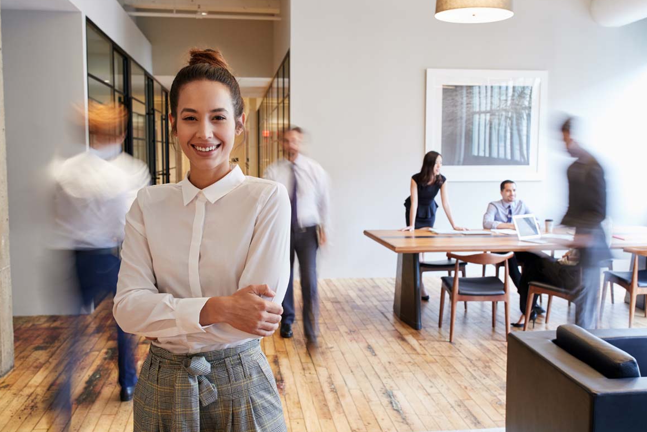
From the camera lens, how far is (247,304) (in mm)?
1109

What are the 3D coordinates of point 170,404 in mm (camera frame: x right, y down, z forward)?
(-323, 396, 1222)

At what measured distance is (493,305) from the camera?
5097 millimetres

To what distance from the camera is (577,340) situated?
7.69 feet

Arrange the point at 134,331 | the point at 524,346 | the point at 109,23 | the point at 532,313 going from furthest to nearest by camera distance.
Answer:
the point at 109,23 > the point at 532,313 > the point at 524,346 > the point at 134,331

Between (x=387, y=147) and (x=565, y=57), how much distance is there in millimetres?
2672

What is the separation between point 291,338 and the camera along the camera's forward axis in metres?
4.90

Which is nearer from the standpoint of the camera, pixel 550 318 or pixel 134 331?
pixel 134 331

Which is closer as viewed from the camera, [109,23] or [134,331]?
[134,331]

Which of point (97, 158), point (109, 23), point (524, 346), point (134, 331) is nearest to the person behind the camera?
point (134, 331)

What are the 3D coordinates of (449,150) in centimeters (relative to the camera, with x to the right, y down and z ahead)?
(162, -85, 746)

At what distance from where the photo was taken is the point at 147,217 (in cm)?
123

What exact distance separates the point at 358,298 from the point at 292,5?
365 cm

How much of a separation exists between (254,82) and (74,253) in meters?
7.84

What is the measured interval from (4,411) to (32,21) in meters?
3.63

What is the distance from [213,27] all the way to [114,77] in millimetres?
3479

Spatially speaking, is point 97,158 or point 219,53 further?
point 97,158

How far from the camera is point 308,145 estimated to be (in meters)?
7.25

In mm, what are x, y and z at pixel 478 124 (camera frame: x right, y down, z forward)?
(1995, -1178, 7451)

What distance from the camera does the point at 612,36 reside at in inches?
302

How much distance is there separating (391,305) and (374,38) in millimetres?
3421

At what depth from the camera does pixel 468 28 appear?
7414mm

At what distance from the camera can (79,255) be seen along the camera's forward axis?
3211mm
